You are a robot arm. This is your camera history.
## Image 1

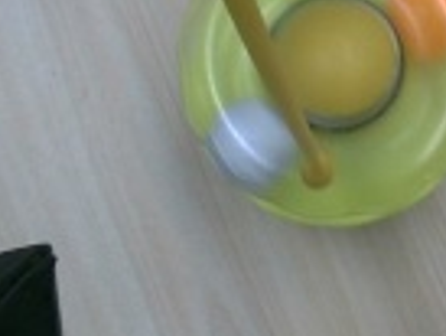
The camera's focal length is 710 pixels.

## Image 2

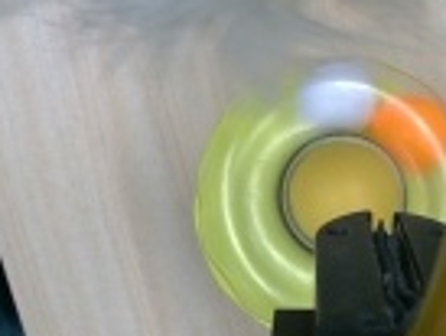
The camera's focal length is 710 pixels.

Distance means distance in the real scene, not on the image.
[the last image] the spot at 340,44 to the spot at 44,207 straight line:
13.1cm
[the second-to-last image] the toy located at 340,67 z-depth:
17.9cm
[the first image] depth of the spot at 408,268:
23.4cm
